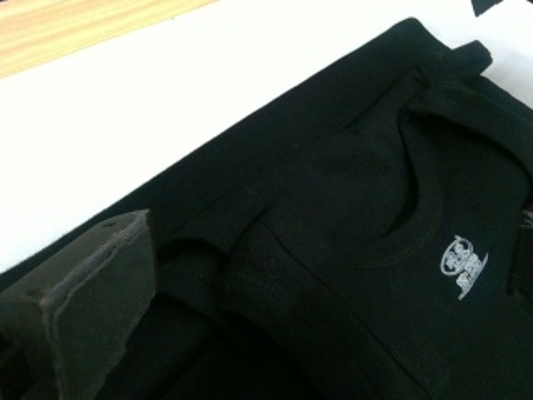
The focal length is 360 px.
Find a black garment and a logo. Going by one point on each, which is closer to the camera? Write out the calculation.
Black garment: at (423, 149), depth ≈ 22.4 cm
Logo: at (462, 264), depth ≈ 19.6 cm
Compare the depths: 19.6 < 22.4
Answer: logo
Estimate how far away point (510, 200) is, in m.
0.21
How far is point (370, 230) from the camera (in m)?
0.20
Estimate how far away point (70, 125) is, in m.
0.19
